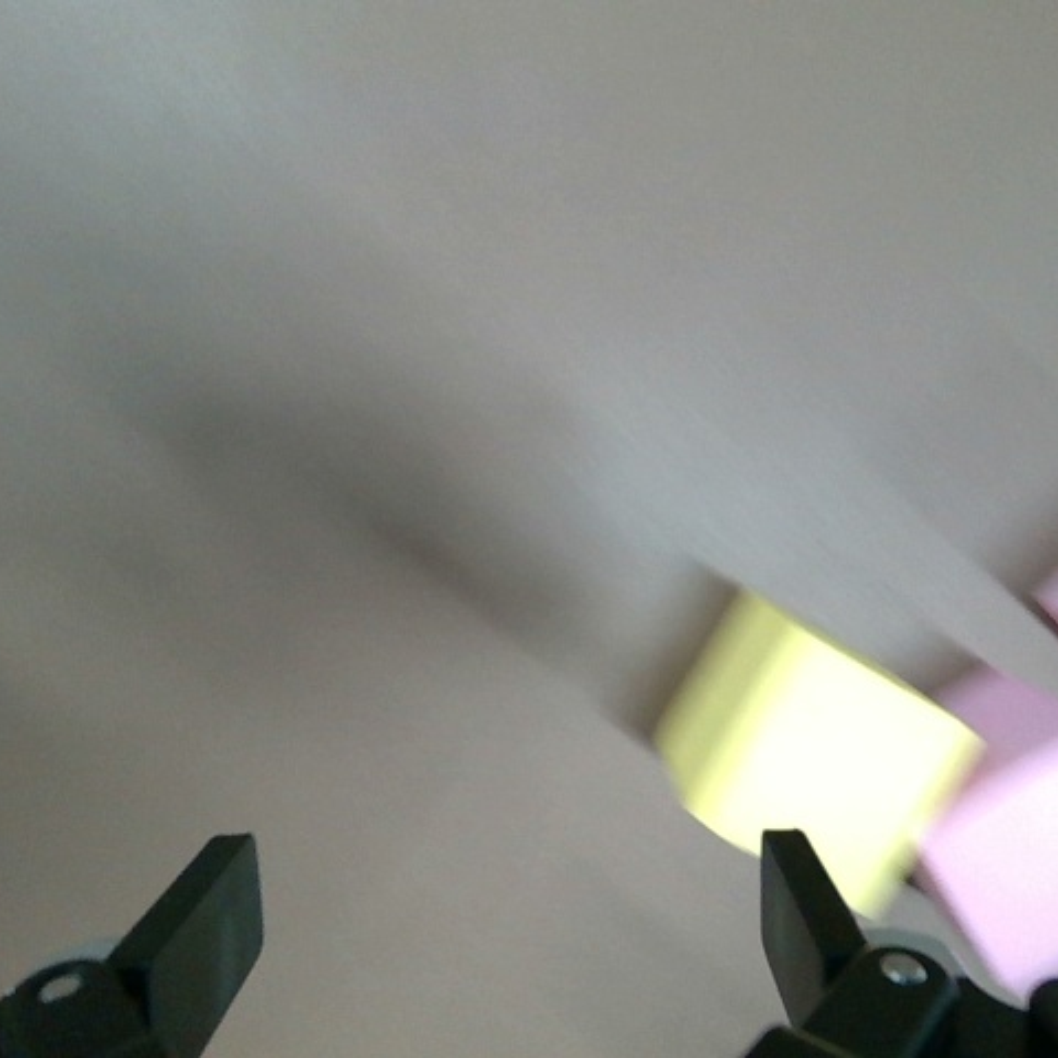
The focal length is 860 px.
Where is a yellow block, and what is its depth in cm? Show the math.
Position in the image: (781, 737)
Opposite edges: (686, 683), (925, 829)
Span in pixels = √((925 − 686)² + (829 − 683)²) = 280 px
Actual span ≈ 8.6 cm
Distance from the camera = focal length × actual span ÷ span in pixels = 860 × 8.6 ÷ 280 = 26.4 cm
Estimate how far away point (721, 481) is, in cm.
28.8
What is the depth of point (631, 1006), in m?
0.306
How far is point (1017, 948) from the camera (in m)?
0.258
